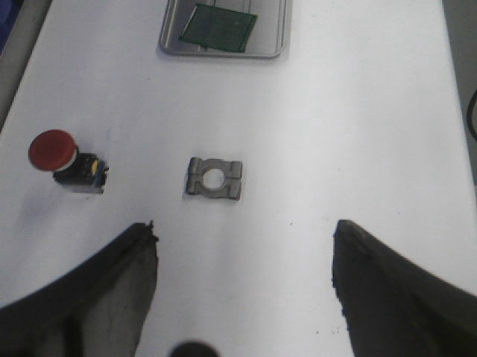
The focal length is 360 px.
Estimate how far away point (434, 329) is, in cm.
6.6
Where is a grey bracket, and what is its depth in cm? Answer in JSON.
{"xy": [215, 179], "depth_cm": 36.0}
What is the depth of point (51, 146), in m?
0.30
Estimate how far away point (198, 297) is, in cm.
32.1
